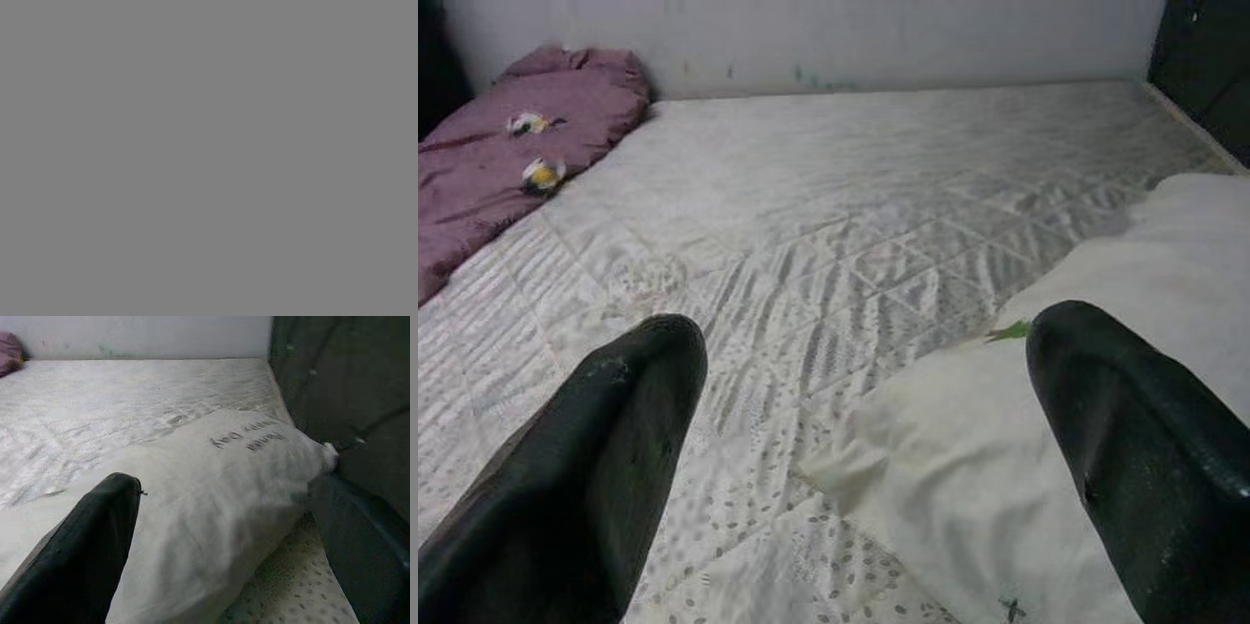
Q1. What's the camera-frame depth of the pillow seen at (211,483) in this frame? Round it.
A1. approx. 37 centimeters

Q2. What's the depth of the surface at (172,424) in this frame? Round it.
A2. approx. 82 centimeters

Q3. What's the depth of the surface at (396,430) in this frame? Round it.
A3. approx. 32 centimeters

